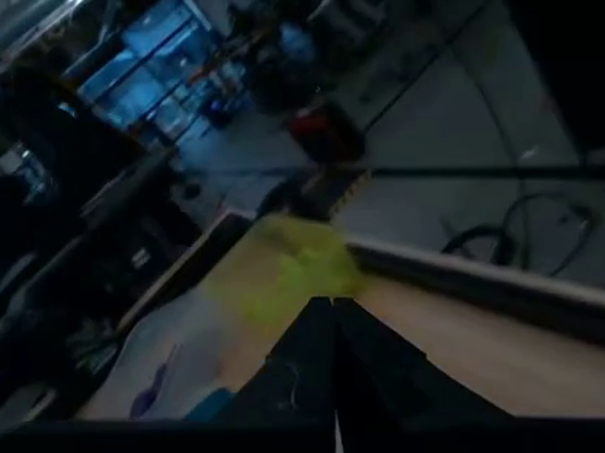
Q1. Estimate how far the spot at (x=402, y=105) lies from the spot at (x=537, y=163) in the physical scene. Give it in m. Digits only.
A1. 1.45

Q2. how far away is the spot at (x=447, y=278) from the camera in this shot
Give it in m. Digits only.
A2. 0.40

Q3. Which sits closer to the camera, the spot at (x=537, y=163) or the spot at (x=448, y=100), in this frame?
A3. spot at (x=537, y=163)

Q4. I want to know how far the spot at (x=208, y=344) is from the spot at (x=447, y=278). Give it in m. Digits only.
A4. 0.29

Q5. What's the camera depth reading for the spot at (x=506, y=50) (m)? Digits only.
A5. 2.81

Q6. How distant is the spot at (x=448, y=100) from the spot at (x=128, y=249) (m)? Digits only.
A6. 2.23

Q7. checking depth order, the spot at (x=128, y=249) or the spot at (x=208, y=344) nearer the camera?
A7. spot at (x=208, y=344)

